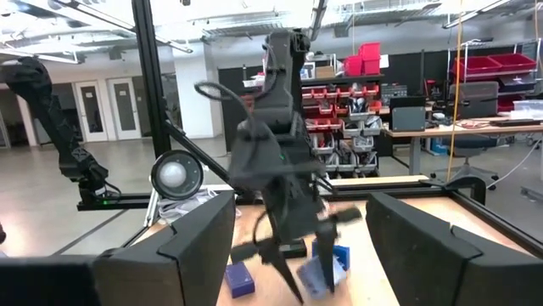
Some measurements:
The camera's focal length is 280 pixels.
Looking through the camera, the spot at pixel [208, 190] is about 0.67 m away.
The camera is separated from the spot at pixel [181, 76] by 5.24 m.
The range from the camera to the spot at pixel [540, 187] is 2.73 m.
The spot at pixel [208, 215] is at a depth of 0.08 m.
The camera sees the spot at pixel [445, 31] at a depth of 4.50 m.
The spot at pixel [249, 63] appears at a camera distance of 5.15 m.
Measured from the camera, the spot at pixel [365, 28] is 4.65 m away.
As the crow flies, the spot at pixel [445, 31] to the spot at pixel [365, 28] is 1.30 m.
